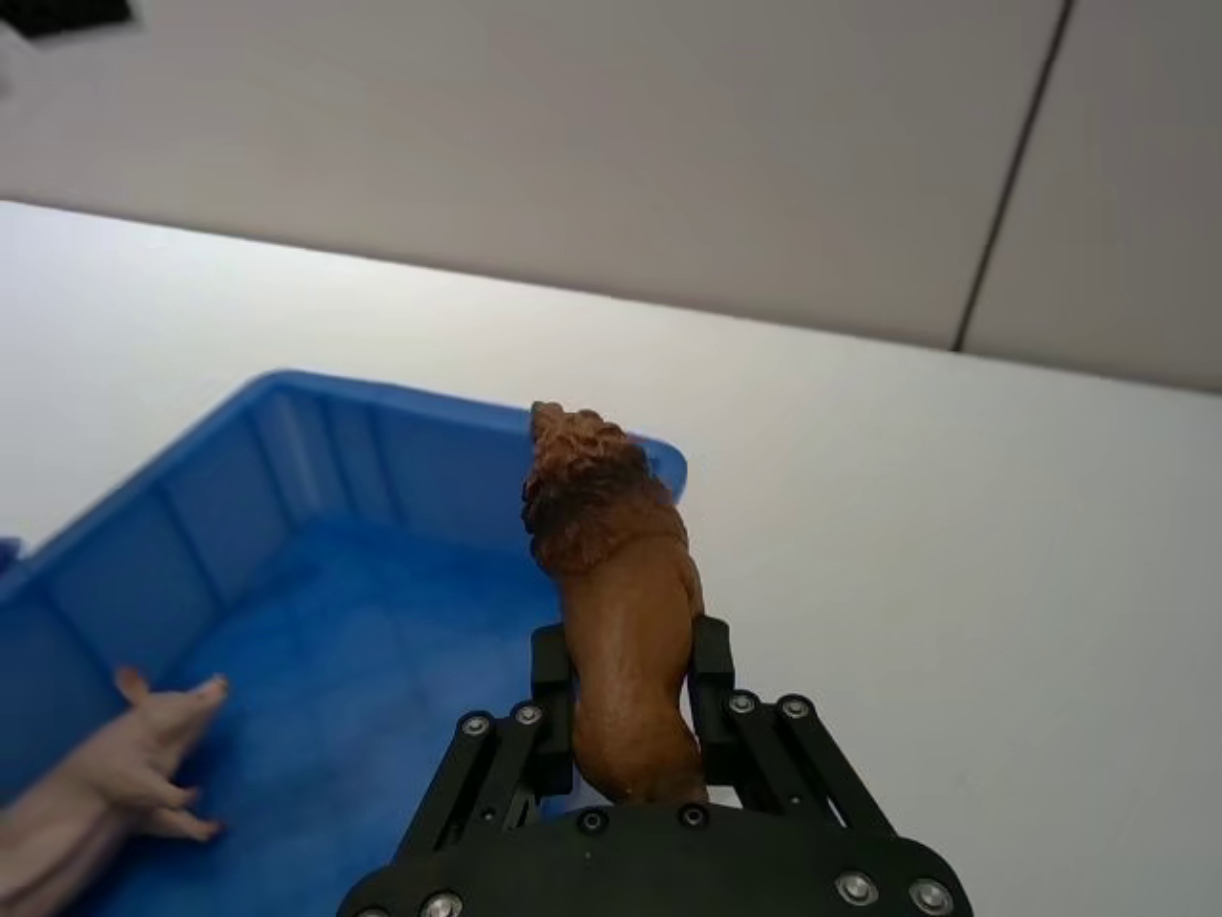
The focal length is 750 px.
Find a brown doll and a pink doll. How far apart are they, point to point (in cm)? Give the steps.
Brown doll: pixel (615, 602), depth ≈ 15.6 cm
Pink doll: pixel (96, 791), depth ≈ 21.5 cm
Gap across the image ≈ 16.4 cm
Depth gap = 21.5 − 15.6 = 5.9 cm
Straight-line distance = √(gap across the image² + depth gap²) = √(16.4² + 5.9²) = 17.4 cm
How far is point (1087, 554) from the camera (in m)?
0.322
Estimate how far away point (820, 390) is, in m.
0.419
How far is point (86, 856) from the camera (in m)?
0.210
